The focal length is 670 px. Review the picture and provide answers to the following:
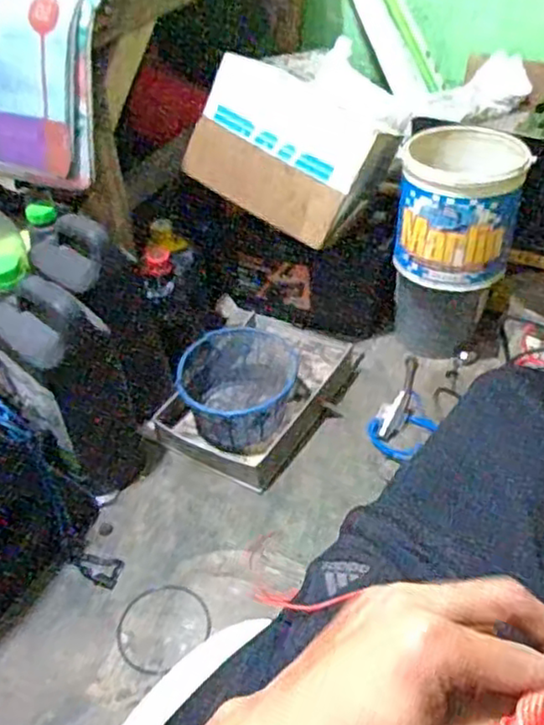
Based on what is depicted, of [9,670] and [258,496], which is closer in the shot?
[9,670]

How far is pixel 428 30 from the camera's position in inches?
55.92

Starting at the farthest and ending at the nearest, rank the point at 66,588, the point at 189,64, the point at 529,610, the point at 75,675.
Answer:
1. the point at 189,64
2. the point at 66,588
3. the point at 75,675
4. the point at 529,610

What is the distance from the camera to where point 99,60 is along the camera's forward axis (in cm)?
85.3

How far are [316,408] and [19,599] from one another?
494 mm

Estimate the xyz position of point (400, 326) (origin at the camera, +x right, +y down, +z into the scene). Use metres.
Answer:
(0.229, -0.064, 1.190)

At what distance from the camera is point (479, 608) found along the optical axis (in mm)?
275

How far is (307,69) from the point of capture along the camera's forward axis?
1.323m

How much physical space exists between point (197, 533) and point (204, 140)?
0.584 meters

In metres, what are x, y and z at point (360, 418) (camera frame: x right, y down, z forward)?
(0.139, 0.088, 1.046)

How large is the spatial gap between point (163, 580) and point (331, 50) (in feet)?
3.410

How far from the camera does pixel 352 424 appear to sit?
1.037 m

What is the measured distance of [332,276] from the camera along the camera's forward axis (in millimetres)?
1188

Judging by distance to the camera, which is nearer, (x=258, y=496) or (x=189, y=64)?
(x=258, y=496)

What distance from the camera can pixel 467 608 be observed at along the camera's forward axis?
27.4cm

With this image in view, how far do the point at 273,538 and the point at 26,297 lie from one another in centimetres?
45.1

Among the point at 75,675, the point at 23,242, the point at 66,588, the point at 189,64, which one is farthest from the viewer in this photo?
the point at 189,64

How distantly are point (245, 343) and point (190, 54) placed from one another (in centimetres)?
47.3

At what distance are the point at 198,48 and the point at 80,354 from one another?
550mm

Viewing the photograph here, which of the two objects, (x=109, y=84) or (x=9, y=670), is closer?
(x=9, y=670)

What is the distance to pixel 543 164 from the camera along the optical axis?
108.1 centimetres

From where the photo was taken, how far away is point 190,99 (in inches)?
43.74

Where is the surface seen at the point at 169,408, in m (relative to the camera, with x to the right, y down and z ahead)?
(-0.163, 0.073, 1.060)
